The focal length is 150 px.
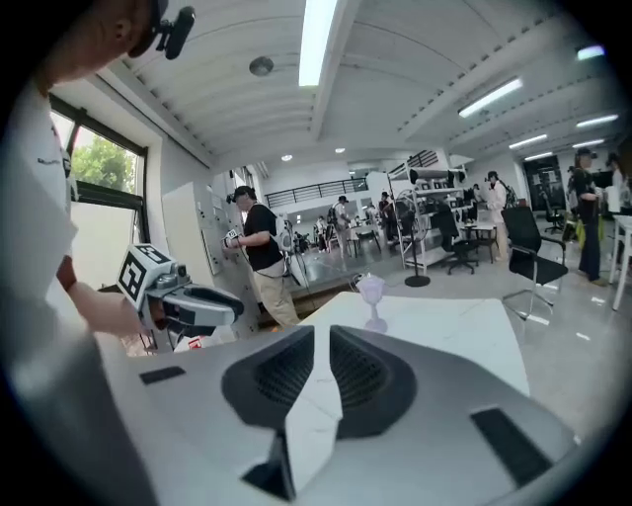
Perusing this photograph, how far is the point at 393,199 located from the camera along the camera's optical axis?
8.916ft

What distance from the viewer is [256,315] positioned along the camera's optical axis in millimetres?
1928

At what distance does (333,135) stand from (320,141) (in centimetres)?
29.3

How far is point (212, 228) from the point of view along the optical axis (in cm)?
134.4

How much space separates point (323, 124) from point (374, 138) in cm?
115.2

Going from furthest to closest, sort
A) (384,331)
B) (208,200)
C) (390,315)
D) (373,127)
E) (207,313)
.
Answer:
(373,127)
(208,200)
(390,315)
(384,331)
(207,313)

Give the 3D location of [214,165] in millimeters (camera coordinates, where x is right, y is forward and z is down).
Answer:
(-1945, 2126, -1557)

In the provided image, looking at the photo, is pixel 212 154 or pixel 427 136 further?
pixel 427 136

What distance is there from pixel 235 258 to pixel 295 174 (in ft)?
12.364

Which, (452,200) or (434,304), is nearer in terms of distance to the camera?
(434,304)

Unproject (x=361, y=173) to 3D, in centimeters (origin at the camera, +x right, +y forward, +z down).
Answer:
(139.4, 479.4, -274.7)

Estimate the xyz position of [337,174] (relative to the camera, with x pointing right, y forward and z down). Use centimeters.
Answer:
(50.1, 463.9, -258.0)

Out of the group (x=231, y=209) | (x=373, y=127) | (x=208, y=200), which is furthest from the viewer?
(x=373, y=127)

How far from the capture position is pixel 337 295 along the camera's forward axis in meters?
0.767

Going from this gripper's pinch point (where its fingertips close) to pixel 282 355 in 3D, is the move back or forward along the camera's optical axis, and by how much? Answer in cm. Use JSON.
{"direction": "back", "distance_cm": 4.3}

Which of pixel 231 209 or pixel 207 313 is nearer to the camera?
pixel 207 313

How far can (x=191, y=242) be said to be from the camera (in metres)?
1.117

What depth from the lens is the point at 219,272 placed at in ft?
4.355

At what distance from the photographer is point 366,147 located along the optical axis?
254.8cm

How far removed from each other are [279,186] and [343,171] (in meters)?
2.162

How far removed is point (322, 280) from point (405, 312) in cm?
240.6

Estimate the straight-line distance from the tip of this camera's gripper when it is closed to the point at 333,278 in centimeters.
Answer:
275.6

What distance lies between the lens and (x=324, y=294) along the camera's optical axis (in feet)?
7.790

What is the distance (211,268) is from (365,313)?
136.3cm

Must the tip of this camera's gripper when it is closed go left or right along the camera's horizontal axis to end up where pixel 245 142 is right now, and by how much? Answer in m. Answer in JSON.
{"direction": "left", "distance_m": 1.313}

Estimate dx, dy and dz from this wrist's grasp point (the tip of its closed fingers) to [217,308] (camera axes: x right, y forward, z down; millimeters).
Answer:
(-121, 48, 17)

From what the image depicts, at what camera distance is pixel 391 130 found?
98.34 inches
